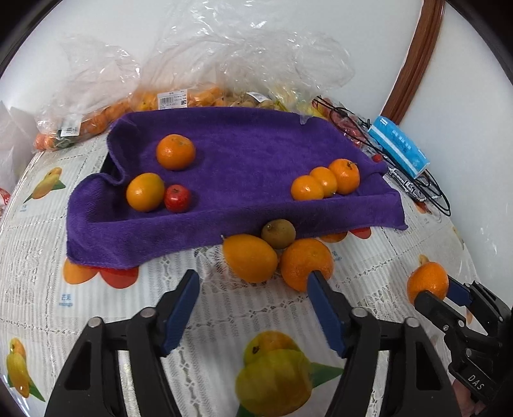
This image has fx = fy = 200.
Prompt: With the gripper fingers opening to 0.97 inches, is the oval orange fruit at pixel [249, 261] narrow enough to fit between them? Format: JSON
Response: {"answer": false}

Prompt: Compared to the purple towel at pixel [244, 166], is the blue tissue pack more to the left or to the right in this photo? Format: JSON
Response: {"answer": "right"}

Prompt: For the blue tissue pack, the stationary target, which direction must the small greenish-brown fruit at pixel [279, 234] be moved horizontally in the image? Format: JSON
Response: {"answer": "right"}

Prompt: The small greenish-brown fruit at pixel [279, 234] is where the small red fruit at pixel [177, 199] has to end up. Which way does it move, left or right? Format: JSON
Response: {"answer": "right"}

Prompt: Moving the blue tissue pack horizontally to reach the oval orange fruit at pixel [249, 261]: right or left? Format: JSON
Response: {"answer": "left"}

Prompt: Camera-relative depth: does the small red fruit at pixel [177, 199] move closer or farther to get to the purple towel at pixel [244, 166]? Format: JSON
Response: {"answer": "farther"}

